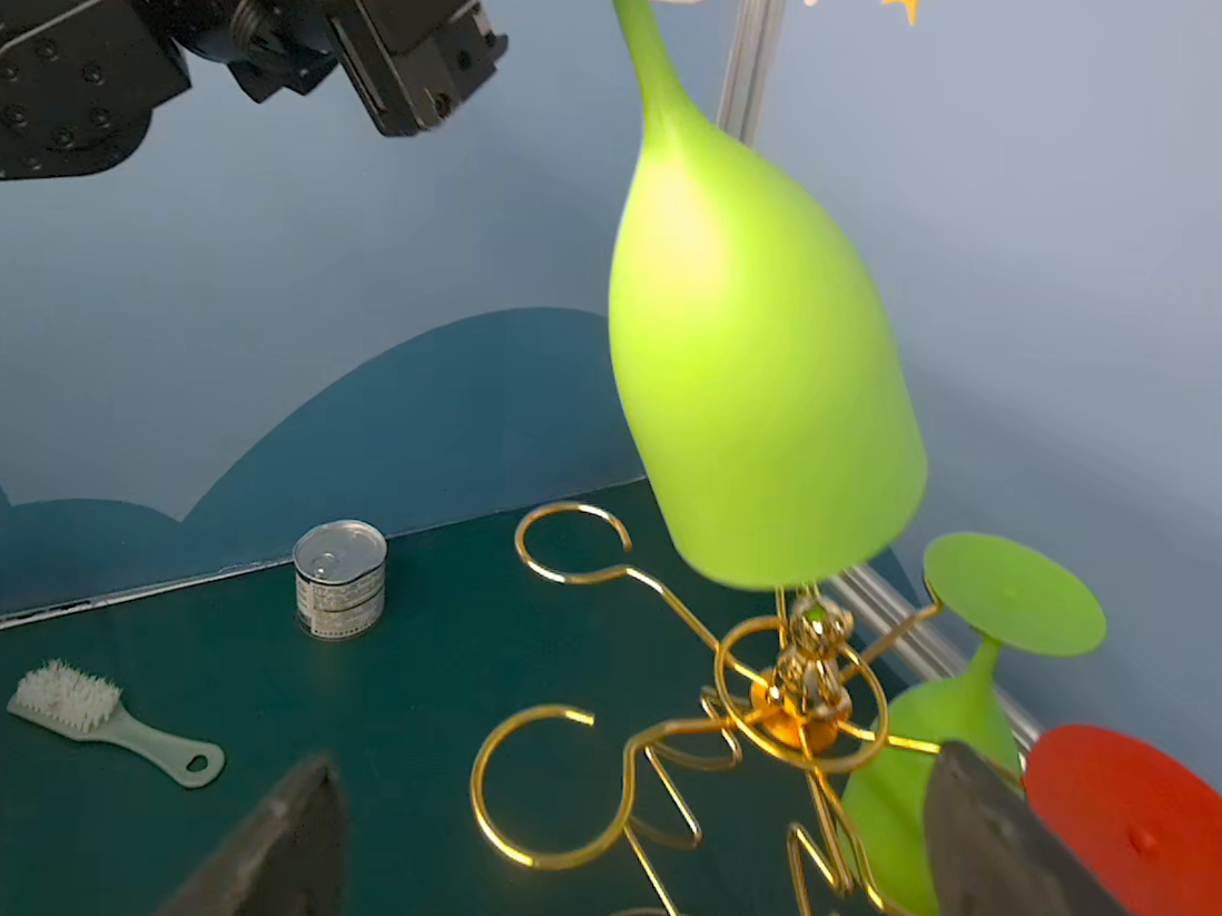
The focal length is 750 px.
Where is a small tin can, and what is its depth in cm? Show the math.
Location: (341, 557)
Edge pixels: (296, 580), (384, 580)
Apparent span = 384 - 296 = 88 px
Physical span ≈ 7.0 cm
Depth = focal length × physical span / apparent span = 750 × 7.0 / 88 = 59.7 cm
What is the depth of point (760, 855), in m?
0.534
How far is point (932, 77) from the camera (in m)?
0.626
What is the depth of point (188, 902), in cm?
6.9
